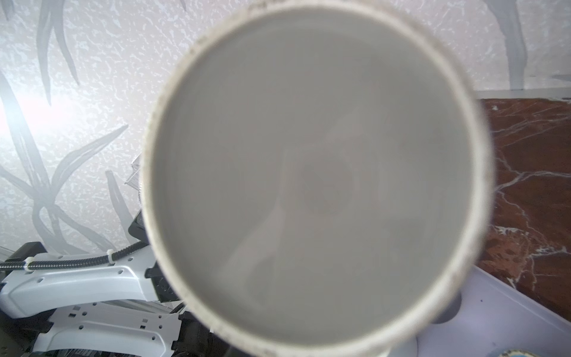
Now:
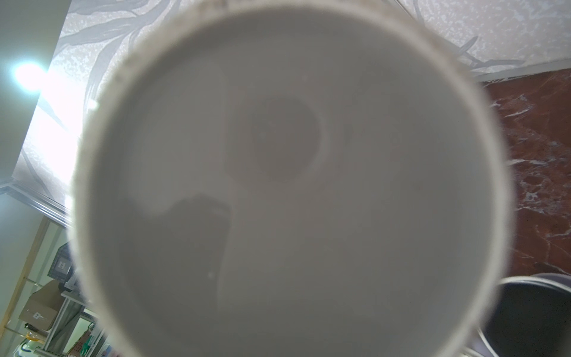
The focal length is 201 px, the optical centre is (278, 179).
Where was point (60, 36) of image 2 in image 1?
out of view
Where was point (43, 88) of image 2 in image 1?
out of view
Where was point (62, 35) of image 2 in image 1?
out of view
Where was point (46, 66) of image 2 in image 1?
out of view
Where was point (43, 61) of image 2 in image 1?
out of view
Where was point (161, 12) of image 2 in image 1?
out of view
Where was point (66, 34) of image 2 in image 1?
out of view
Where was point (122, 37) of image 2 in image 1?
out of view
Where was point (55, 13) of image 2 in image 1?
out of view
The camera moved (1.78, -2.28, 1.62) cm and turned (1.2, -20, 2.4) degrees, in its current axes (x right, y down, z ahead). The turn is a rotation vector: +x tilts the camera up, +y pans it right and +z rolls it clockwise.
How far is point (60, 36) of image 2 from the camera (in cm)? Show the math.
Match in image 1: out of view, so can't triangulate
Depth by eye ≈ 53.4 cm
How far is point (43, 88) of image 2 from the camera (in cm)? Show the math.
Match in image 1: out of view, so can't triangulate
Depth by eye ≈ 56.9 cm
